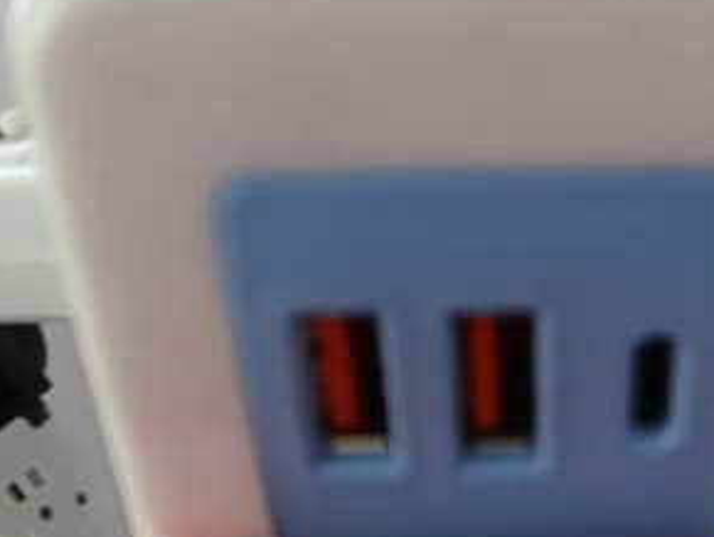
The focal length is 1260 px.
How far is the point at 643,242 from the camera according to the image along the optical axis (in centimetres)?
6.7

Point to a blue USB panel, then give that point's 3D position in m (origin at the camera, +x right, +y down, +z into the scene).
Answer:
(496,358), at (0.008, 0.005, 0.075)

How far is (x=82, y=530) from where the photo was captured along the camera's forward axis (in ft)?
1.631

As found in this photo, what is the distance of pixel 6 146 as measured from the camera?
368 millimetres

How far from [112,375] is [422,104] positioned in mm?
28

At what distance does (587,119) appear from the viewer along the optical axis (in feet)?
0.211

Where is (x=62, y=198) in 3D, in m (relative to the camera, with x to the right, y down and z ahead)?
(-0.017, -0.004, 0.072)

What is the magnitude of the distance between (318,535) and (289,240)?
0.024 metres

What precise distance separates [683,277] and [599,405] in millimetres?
10

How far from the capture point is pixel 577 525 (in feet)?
0.262

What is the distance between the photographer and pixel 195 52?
0.067m

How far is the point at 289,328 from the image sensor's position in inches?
2.93

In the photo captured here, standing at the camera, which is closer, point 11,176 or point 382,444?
point 382,444

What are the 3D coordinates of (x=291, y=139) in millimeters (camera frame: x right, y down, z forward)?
(-4, -7, 68)

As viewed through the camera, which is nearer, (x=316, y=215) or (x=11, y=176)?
(x=316, y=215)

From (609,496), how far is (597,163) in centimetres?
2.4

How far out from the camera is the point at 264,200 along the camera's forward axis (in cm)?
7.0
